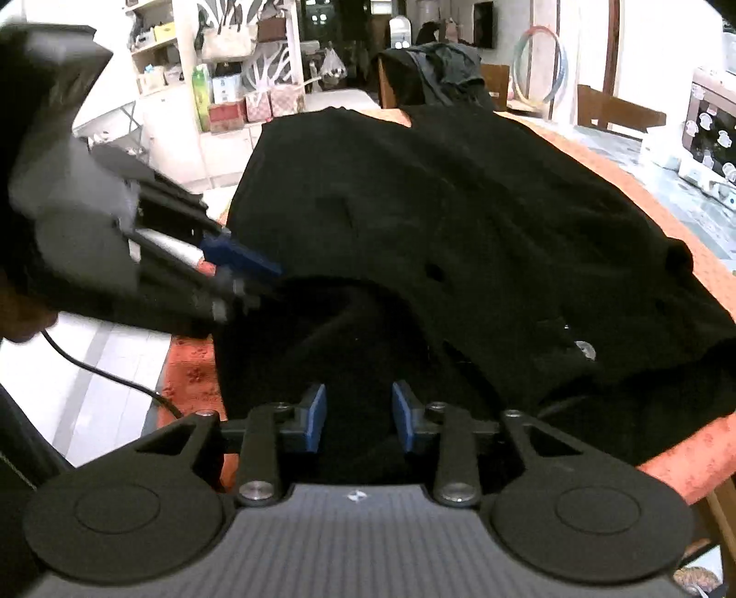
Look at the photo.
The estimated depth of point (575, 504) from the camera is 0.044 m.
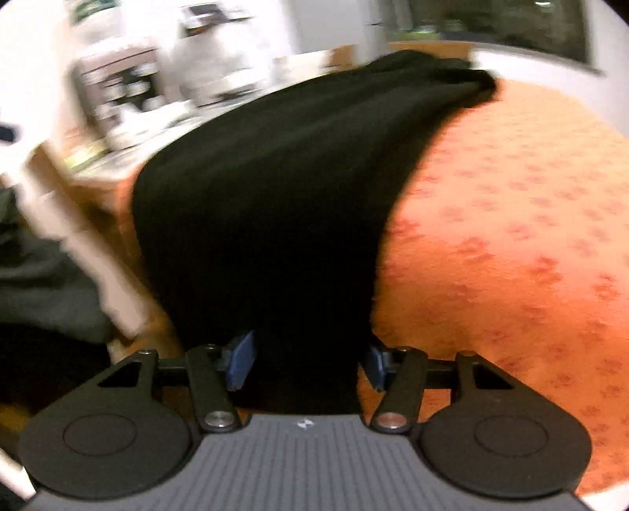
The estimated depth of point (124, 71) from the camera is 0.596 m.
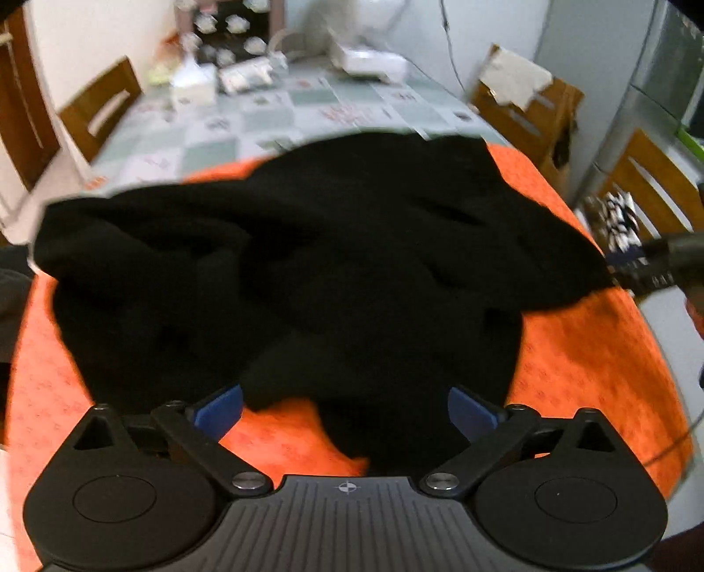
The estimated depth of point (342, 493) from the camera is 0.057 m.
